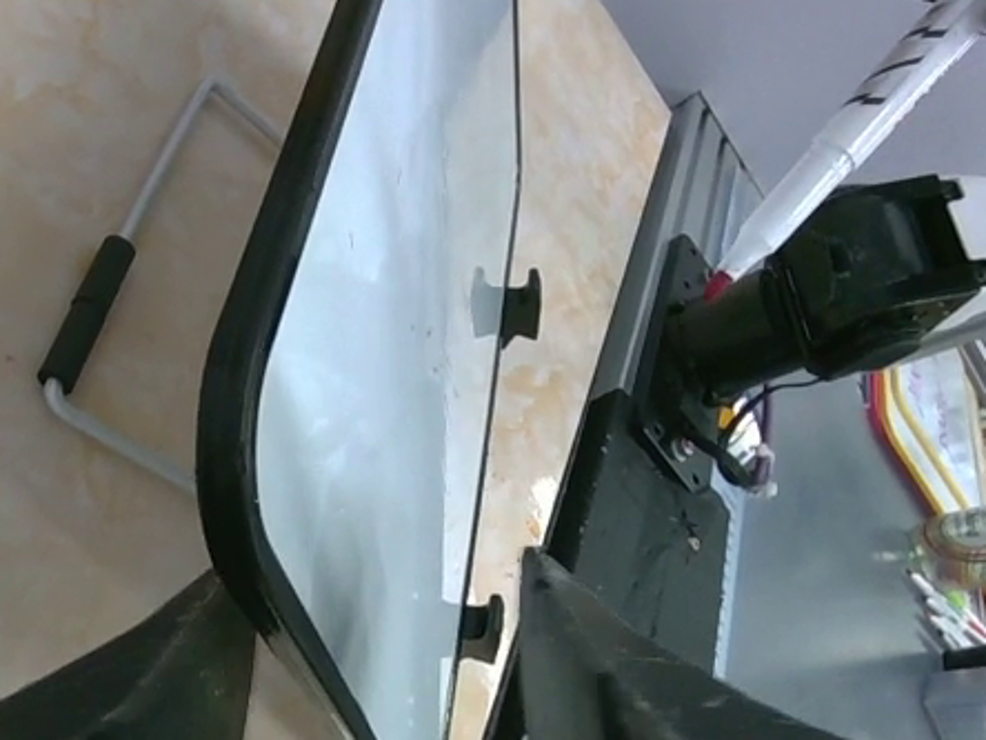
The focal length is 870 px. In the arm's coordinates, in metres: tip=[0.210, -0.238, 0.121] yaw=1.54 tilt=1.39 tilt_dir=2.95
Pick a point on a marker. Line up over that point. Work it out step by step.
Marker: at (971, 7)
Where the gripper would land: (371, 581)
Offset right in the image ≈ 0.053 m
Offset up in the image ≈ 0.095 m
Image right, in the arm's axes = (cos(yaw), sin(yaw)) = (cos(1.54), sin(1.54)) = (0.031, 1.000)
Image up, in the arm's axes = (-sin(yaw), cos(yaw)) = (-1.000, 0.031)
Move = offset right * image right + offset up * image up = 0.053 * (0.031, 1.000) + 0.095 * (-1.000, 0.031) = (-0.093, 0.056) m
Target = tip + move = (0.210, -0.238) + (-0.093, 0.056) = (0.117, -0.182) m
Distance to move = sqrt((-0.093)^2 + 0.056^2) = 0.109 m
Already lined up (within 0.02 m)? 0.109 >= 0.02, so no
